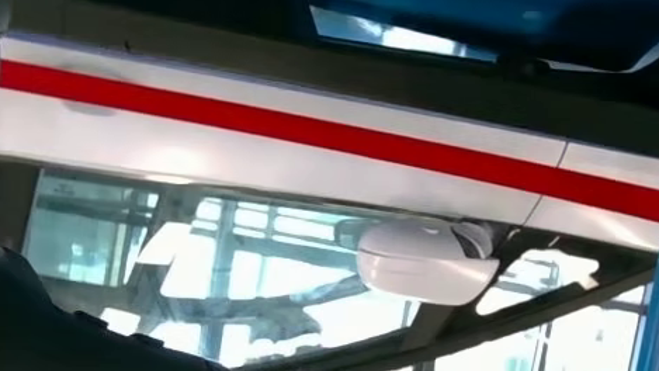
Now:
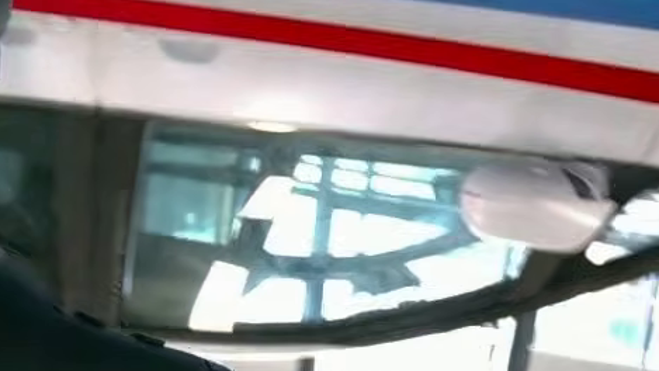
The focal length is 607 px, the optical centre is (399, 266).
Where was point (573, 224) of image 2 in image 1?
[462, 280]
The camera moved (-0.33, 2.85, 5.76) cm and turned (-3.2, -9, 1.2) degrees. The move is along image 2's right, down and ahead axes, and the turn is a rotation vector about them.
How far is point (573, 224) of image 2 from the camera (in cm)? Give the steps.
In image 1: (462, 280)
Lens distortion: small
Without the rotation = (462, 280) rotated by (3.2, 9, -1.2) degrees = (561, 244)
Disparity in y = 244 - 224 = 20 px
Pixels from centre = 244 - 266 = -22 px
Depth = (focal length * move down - pixels from centre * move ahead) / disparity = (607 * 2.85 - (-22) * 5.76) / 20 = (1729.95 - (-126.72)) / 20 = 1856.67 / 20 = 92.8 cm
